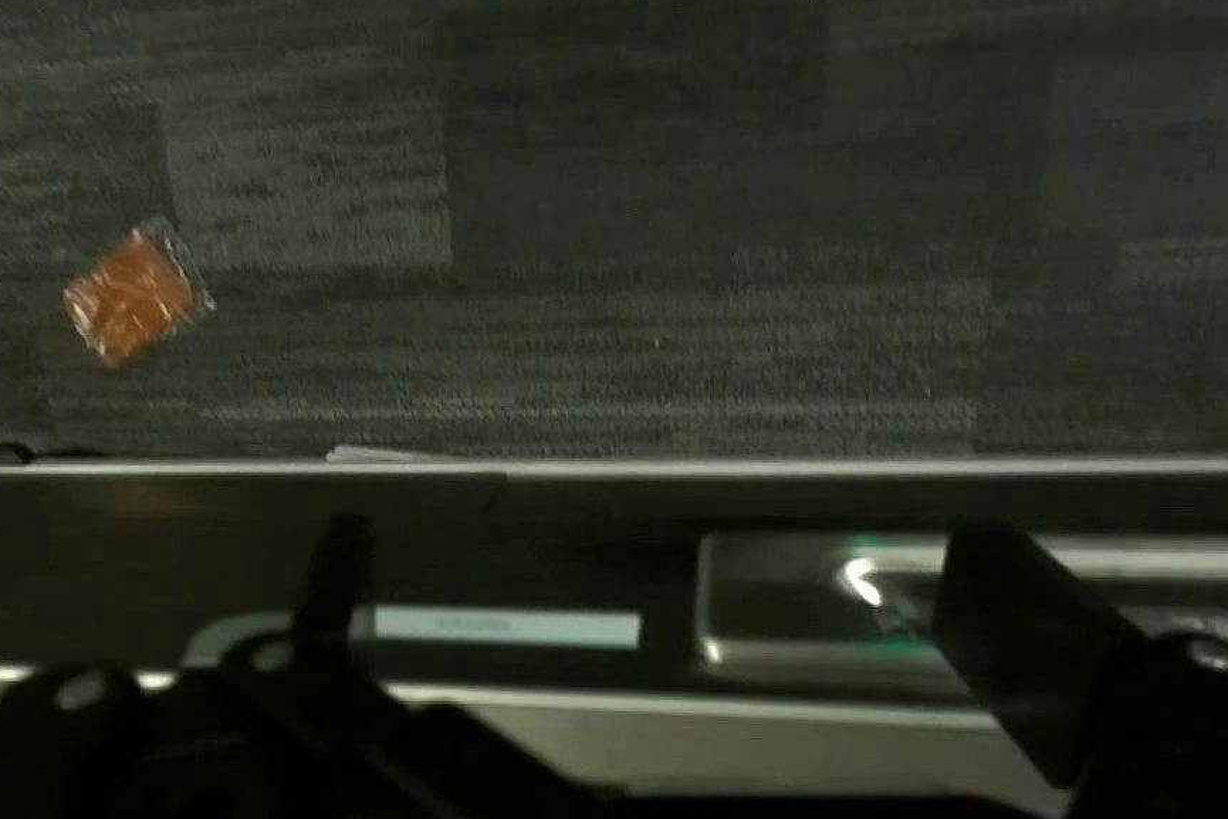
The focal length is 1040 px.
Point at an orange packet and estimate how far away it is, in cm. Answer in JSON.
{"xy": [129, 295], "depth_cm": 122.3}
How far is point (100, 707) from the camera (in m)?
0.102
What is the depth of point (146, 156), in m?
1.161
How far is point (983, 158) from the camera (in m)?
1.001
